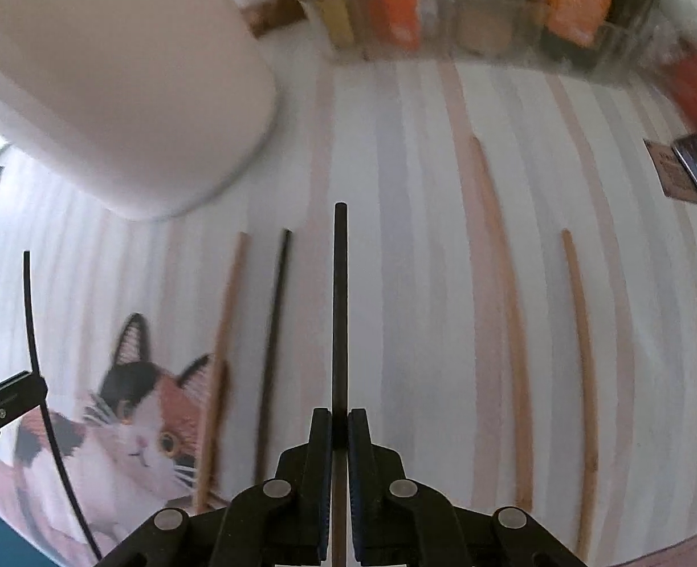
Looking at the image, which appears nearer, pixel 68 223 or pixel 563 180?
pixel 563 180

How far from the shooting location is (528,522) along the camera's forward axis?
57 millimetres

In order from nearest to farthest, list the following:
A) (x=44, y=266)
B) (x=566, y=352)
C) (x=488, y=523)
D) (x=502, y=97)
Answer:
(x=488, y=523) → (x=566, y=352) → (x=502, y=97) → (x=44, y=266)

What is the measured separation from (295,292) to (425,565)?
0.185 metres

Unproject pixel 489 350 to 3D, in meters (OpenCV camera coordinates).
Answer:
(0.082, 0.037, 0.190)

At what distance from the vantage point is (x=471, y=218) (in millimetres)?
207

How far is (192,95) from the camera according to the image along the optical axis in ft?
0.518

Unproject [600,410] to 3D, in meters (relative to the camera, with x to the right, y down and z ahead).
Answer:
(0.161, 0.073, 0.169)

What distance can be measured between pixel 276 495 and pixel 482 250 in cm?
17.9

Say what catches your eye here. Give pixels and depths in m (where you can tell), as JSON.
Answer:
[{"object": "dark chopstick", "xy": [273, 340]}, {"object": "pale wooden chopstick", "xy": [217, 360]}, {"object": "placemat", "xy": [414, 283], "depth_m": 0.204}]

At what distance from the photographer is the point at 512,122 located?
0.218 meters

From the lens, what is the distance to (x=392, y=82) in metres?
0.244

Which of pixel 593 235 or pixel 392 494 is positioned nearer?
pixel 392 494

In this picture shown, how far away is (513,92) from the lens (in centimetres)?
22.5

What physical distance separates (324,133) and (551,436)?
0.252 metres

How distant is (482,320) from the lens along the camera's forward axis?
0.634ft

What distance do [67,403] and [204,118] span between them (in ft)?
0.911

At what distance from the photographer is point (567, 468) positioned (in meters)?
0.163
